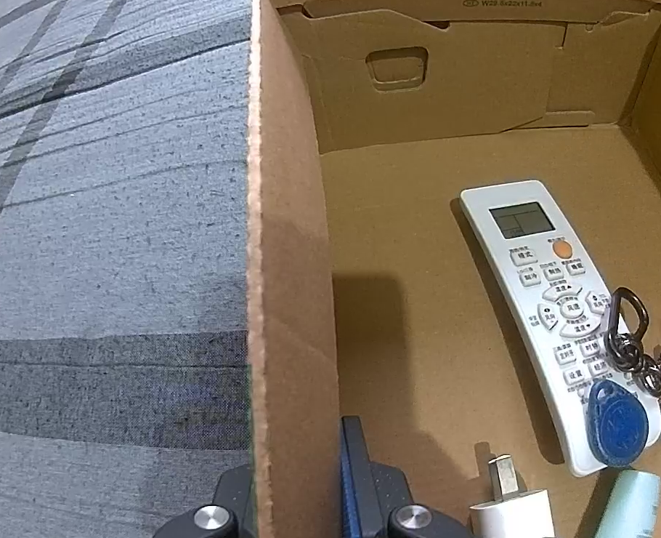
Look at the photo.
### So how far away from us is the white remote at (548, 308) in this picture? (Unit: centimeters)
16.3 centimeters

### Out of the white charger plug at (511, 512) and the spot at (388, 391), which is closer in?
the white charger plug at (511, 512)

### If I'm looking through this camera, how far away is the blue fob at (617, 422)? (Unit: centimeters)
12.8 centimeters

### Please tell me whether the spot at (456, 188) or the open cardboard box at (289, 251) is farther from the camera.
the spot at (456, 188)

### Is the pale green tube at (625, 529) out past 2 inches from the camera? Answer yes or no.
yes

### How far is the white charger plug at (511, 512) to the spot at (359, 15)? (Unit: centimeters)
20.5 centimeters

